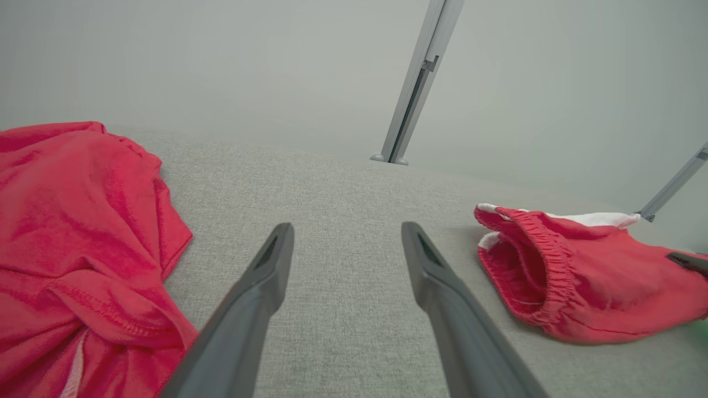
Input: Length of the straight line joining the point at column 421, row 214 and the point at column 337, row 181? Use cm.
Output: 10.3 centimetres
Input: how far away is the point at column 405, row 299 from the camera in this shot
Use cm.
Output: 19.7 centimetres
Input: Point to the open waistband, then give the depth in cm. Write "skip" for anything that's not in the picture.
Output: column 531, row 265, 21.8 centimetres
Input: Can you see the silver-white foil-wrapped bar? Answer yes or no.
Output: No
